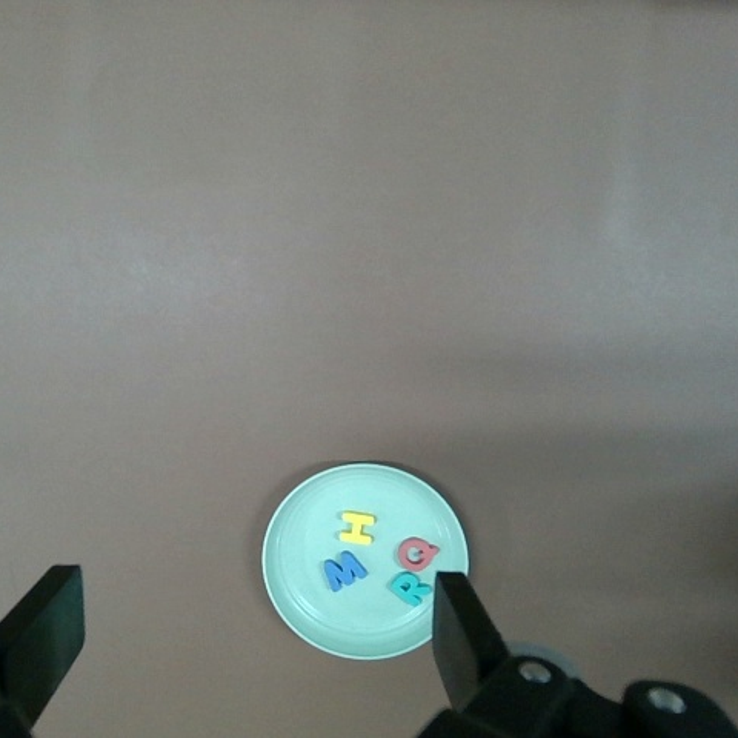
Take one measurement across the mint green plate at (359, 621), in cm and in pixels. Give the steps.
True size ≈ 19.7 cm
Edge pixels: (313, 645), (408, 474)
Size in the image = √((408 − 313)² + (645 − 474)²) = 196 px
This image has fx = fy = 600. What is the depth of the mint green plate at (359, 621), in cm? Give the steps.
Distance = focal length × true size ÷ size in the image = 600 × 19.7 ÷ 196 = 60.3 cm
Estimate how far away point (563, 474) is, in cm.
58.2
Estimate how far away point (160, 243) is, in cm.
58.3
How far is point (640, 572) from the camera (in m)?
0.587
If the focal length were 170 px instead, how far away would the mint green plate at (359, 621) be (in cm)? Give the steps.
Distance = focal length × true size ÷ size in the image = 170 × 19.7 ÷ 196 = 17.1 cm
